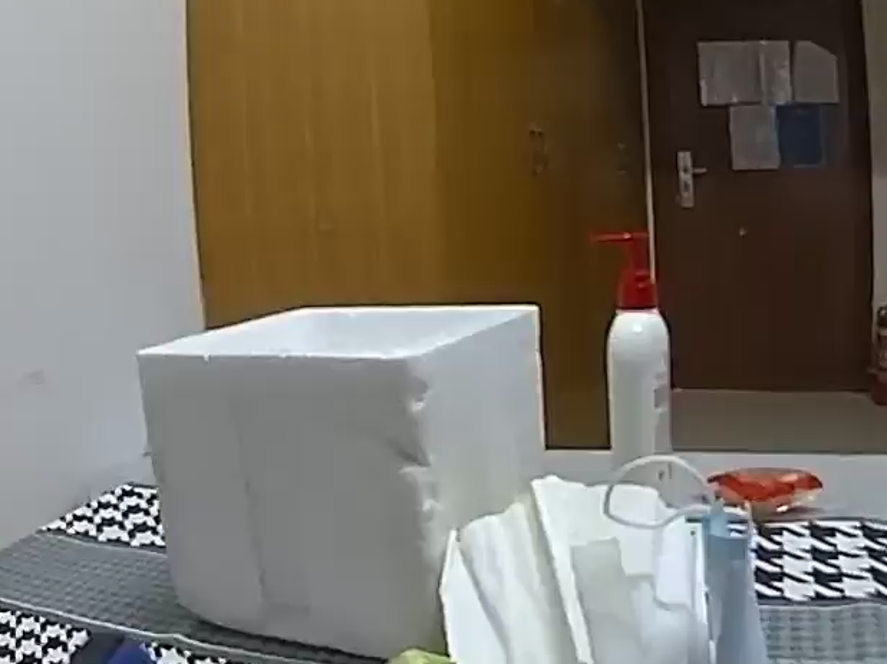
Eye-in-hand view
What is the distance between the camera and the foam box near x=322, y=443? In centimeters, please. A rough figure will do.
The estimated depth of the foam box near x=322, y=443 from the camera is 42 cm.
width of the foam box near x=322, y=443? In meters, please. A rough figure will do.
For the foam box near x=322, y=443, the width is 0.22 m.
